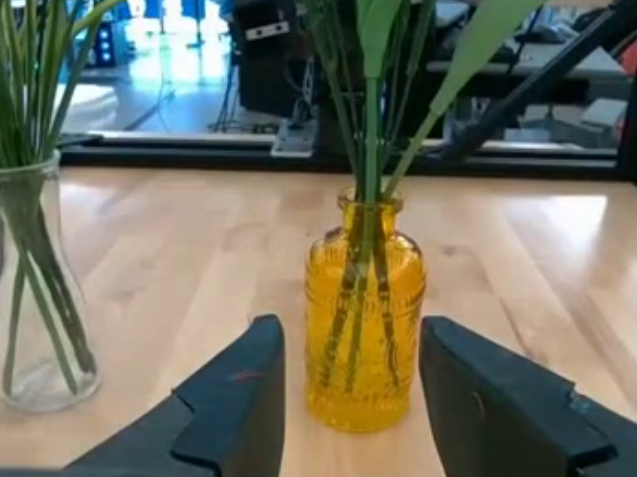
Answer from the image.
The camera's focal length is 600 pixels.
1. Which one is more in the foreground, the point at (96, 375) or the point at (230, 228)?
The point at (96, 375), I think.
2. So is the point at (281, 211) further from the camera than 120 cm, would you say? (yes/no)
no
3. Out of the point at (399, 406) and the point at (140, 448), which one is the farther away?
The point at (399, 406) lies farther out.
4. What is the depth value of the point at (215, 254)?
It's 52.8 cm away.
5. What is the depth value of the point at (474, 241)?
Depth: 56.7 cm.
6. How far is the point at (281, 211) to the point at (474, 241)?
About 19.6 cm, straight-line.
